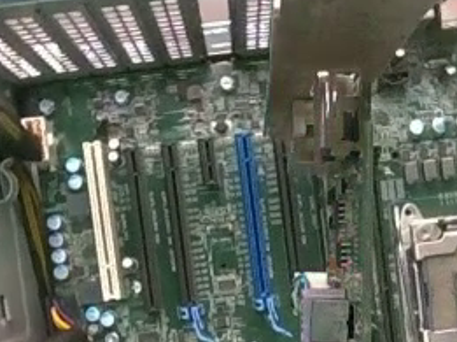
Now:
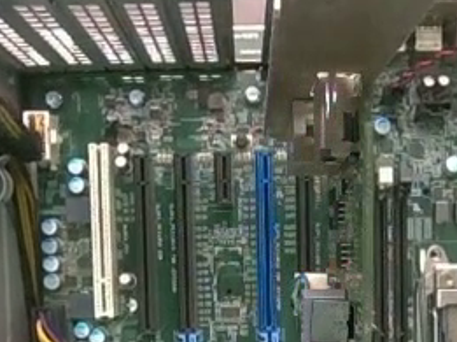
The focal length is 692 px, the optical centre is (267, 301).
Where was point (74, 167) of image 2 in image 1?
[71, 166]
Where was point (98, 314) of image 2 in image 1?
[107, 298]
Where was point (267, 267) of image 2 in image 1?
[256, 239]
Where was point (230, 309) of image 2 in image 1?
[226, 282]
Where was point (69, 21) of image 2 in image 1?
[55, 30]
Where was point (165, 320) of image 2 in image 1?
[168, 297]
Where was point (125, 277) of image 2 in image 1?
[127, 262]
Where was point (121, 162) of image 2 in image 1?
[114, 156]
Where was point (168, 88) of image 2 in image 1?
[150, 86]
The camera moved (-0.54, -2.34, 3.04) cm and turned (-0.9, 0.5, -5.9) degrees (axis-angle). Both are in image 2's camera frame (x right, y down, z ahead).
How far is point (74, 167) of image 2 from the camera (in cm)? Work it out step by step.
Match in image 1: (71, 166)
Lens distortion: small
Corrected for the turn = (71, 166) rotated by (0.9, -0.5, 5.9) degrees = (79, 134)
Shift in y = 134 - 167 = -33 px
Pixels from centre = 134 - 301 = -167 px
Depth = (focal length × move down - pixels from centre × move ahead) / shift = (692 × (-2.34) - (-167) × 3.04) / (-33) = (-1619.28 - (-507.68)) / (-33) = -1111.6 / (-33) = 33.7 cm
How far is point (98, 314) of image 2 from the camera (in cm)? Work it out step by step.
Match in image 1: (107, 298)
Lens distortion: small
Corrected for the turn = (107, 298) rotated by (0.9, -0.5, 5.9) degrees = (102, 270)
Shift in y = 270 - 314 = -44 px
Pixels from centre = 270 - 301 = -31 px
Depth = (focal length × move down - pixels from centre × move ahead) / shift = (692 × (-2.34) - (-31) × 3.04) / (-44) = (-1619.28 - (-94.24)) / (-44) = -1525.04 / (-44) = 34.7 cm
